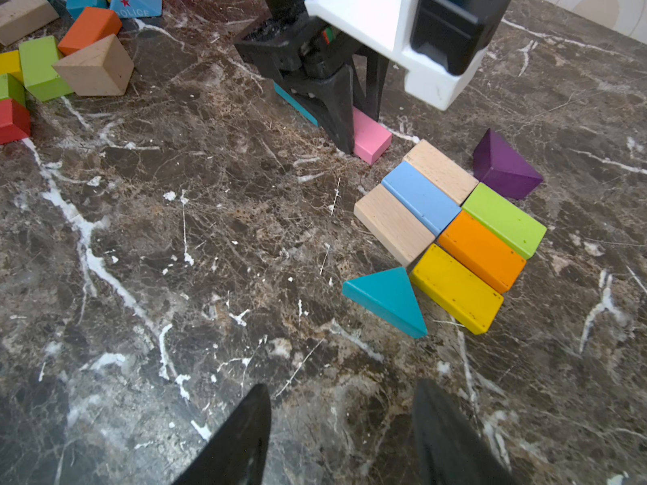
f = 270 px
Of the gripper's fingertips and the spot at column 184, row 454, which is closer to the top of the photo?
the gripper's fingertips
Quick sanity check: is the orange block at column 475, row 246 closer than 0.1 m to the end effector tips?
no
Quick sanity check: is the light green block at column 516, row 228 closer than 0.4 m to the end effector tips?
yes
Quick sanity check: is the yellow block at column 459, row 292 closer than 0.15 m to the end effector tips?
yes
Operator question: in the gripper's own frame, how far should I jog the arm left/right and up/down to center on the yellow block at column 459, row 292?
right: 0.079 m; down: 0.026 m
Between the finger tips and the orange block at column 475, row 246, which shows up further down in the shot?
the finger tips
